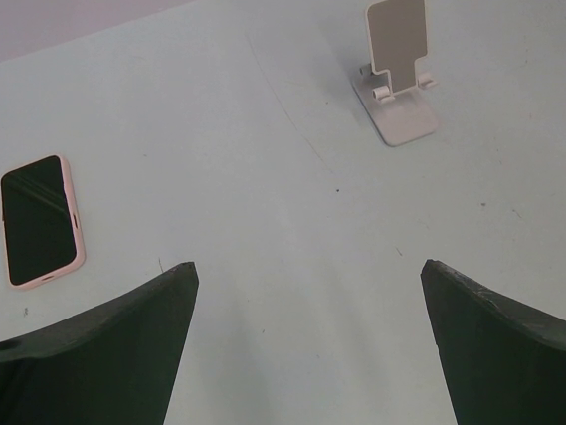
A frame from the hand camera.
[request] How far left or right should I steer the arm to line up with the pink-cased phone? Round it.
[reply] Maybe 0.27 m to the left.
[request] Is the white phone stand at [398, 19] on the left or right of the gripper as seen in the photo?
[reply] The answer is right.
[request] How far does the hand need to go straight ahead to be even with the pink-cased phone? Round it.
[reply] That'd be 0.21 m.
